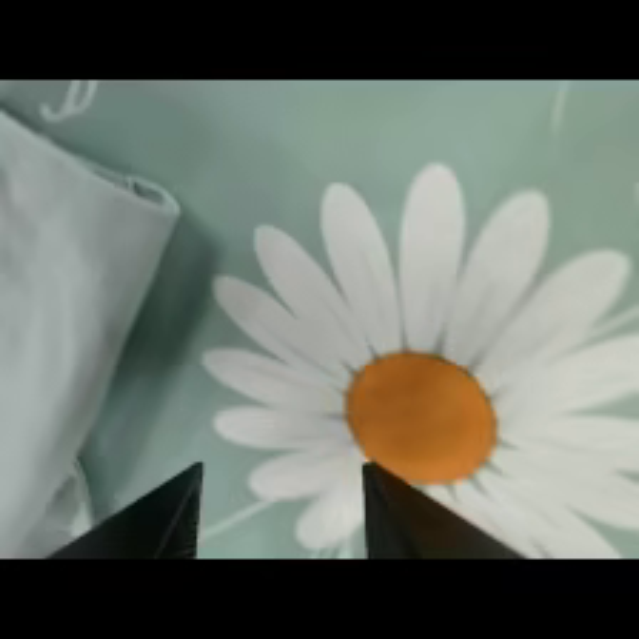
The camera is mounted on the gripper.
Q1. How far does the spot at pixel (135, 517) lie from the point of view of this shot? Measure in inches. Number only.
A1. 5.9

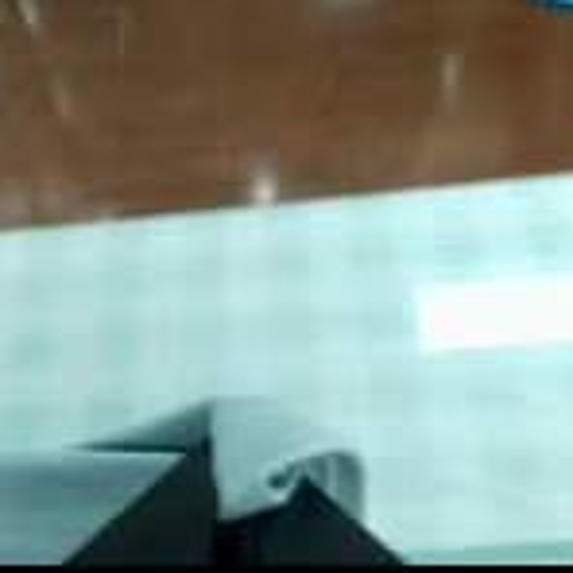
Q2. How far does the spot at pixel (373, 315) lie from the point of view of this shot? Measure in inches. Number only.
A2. 30.9

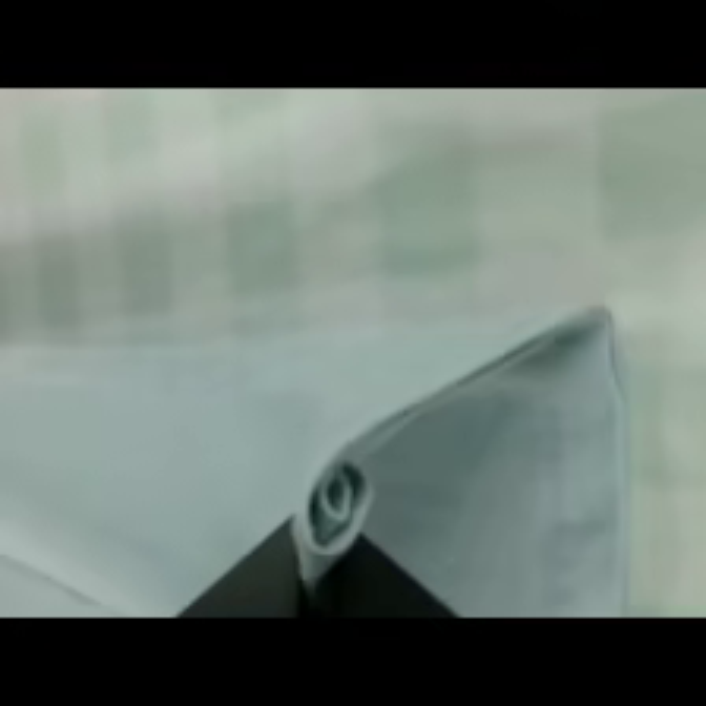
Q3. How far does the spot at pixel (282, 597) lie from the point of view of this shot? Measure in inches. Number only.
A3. 5.5

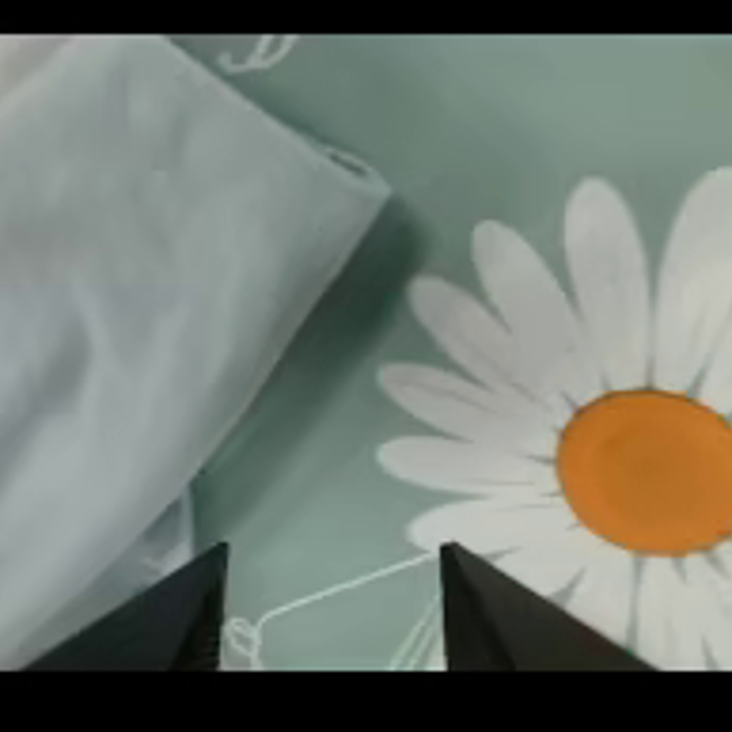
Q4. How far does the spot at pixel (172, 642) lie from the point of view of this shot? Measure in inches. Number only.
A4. 5.6

